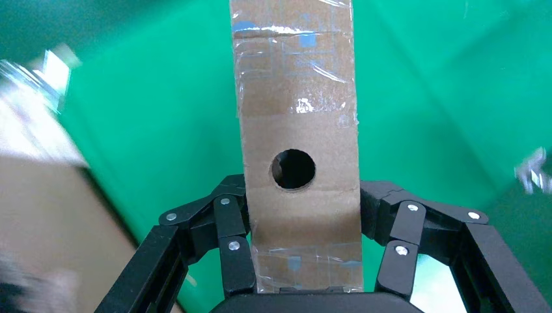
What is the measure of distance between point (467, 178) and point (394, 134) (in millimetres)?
184

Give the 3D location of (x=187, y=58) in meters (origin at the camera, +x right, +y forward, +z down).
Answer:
(-0.147, 0.465, -0.167)

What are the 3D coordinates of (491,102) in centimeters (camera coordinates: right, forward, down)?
(44.2, 57.8, -11.8)

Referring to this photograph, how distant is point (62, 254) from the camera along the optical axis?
1.325 feet

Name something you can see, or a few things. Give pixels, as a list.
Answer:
- cardboard box (300,137)

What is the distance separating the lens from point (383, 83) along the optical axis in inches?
21.00

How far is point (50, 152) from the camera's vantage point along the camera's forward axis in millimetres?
417

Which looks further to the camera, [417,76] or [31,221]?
[417,76]

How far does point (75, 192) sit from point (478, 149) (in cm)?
72.9

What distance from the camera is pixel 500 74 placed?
23.04 inches

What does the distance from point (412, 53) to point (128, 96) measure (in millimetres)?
520

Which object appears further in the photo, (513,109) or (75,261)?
(513,109)

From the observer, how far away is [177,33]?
0.463 metres

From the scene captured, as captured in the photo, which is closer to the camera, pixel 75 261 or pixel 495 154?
pixel 75 261

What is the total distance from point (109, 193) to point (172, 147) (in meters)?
0.118

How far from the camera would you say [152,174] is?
1.480 ft

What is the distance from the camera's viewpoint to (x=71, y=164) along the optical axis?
0.426m

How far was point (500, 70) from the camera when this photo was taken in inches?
23.05
